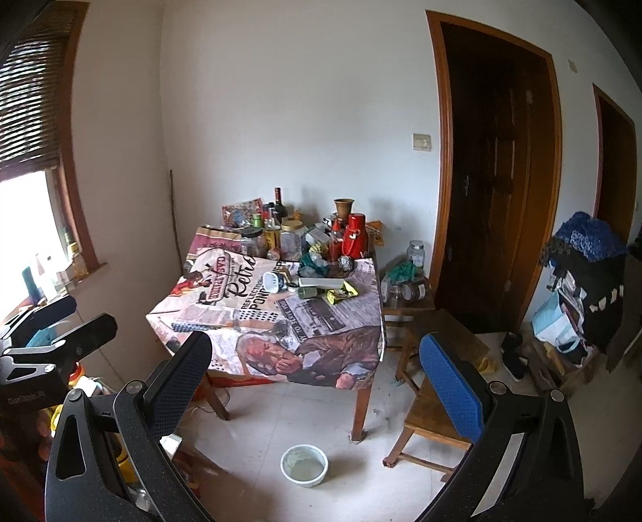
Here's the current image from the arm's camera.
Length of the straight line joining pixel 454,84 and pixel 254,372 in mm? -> 2381 millimetres.
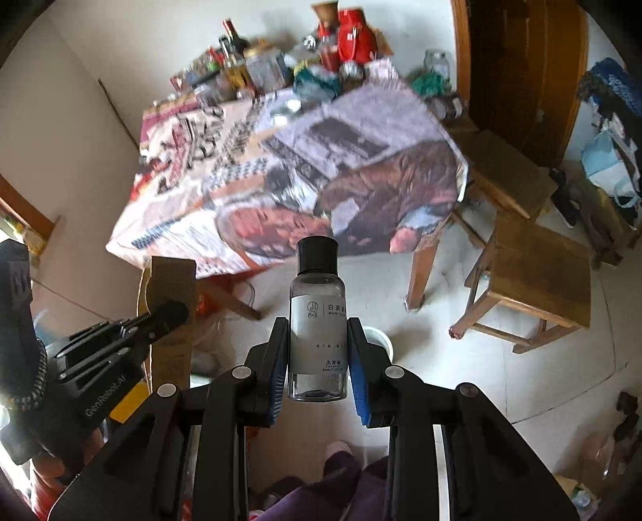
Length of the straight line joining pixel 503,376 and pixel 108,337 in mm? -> 1062 millimetres.
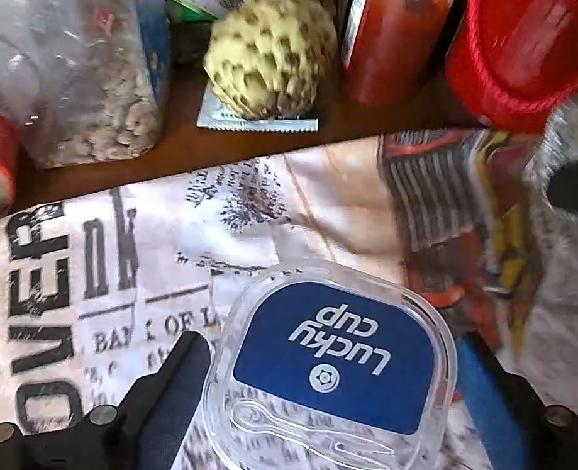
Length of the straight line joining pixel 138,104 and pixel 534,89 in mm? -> 204 millimetres.
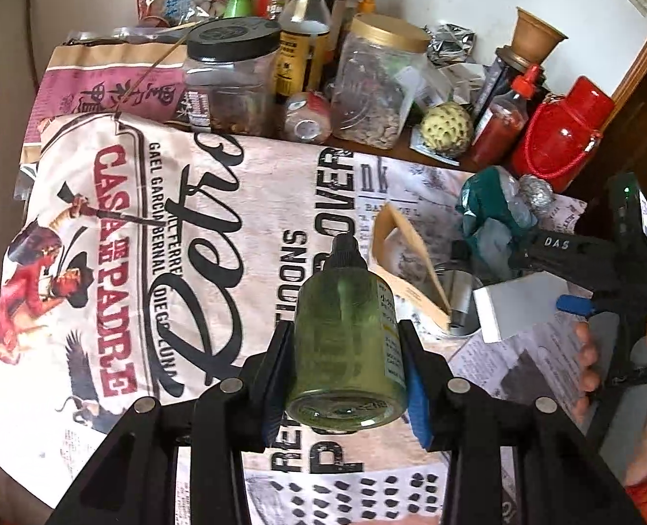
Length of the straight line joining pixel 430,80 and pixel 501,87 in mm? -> 103 millimetres.
